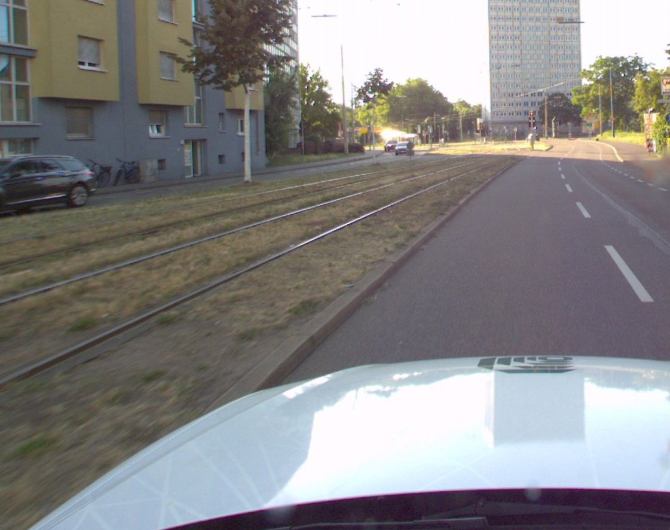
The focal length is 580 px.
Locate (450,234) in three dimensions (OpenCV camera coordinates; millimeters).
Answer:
(1912, -443, 9687)

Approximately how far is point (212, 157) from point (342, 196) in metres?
22.2

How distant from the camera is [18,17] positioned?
81.6 ft

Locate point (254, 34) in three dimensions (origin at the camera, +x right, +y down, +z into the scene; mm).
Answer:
(-2807, -7977, 21251)

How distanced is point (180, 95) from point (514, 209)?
23299 mm

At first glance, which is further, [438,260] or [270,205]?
[270,205]

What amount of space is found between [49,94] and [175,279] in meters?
21.2

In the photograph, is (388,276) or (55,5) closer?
(388,276)

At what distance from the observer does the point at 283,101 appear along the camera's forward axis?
44611 mm

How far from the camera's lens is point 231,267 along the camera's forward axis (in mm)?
7180

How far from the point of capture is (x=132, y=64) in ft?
96.9

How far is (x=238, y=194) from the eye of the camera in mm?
18257

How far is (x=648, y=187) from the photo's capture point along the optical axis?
17.1 meters

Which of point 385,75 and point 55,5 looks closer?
point 55,5

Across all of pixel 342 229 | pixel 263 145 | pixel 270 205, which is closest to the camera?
pixel 342 229

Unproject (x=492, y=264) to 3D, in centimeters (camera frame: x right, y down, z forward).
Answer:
(196, 4, 723)

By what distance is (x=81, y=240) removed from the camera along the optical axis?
33.6ft

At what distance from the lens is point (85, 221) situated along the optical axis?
43.2ft

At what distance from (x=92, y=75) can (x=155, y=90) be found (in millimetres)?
3722

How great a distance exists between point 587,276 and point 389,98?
3039 centimetres

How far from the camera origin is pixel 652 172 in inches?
927

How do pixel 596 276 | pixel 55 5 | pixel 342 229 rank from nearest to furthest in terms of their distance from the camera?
pixel 596 276, pixel 342 229, pixel 55 5

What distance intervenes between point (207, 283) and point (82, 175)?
14384 millimetres
